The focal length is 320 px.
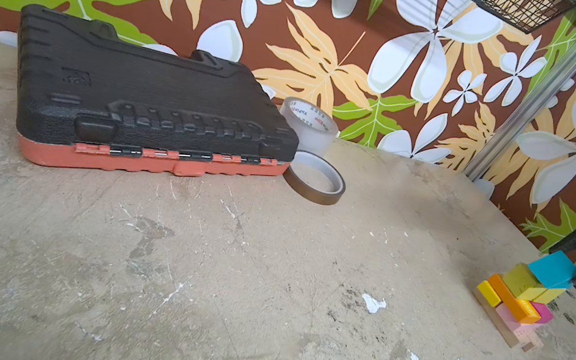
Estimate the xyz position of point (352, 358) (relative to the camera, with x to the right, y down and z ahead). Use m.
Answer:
(0.055, 0.142, 0.267)

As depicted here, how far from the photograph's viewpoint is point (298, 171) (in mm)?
453

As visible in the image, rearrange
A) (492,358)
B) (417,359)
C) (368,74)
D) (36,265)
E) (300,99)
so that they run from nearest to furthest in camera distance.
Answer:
1. (36,265)
2. (417,359)
3. (492,358)
4. (300,99)
5. (368,74)

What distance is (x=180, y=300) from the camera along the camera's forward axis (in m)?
0.24

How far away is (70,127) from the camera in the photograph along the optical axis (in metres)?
0.26

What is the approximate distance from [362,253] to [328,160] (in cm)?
18.4

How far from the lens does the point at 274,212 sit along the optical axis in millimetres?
366

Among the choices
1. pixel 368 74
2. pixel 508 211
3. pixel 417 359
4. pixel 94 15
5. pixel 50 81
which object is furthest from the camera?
pixel 508 211

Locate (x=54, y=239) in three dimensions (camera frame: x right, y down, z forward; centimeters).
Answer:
(-16.7, 4.0, 23.2)

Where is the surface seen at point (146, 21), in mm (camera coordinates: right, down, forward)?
(-186, -194, 444)

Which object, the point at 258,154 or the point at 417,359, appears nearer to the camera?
the point at 417,359

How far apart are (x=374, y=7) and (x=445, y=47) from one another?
18.3cm

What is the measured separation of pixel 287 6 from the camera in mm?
487

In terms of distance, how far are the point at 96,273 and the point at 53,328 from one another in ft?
0.14

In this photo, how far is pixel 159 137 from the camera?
0.973ft

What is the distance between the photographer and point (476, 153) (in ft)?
2.78

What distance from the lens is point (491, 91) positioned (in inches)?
28.57

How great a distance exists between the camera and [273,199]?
38.5cm

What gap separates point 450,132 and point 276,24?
1.622 ft

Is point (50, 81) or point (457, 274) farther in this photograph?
point (457, 274)

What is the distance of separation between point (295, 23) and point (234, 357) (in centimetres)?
44.3

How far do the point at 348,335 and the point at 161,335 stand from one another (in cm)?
15.9

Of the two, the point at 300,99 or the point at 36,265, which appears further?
the point at 300,99
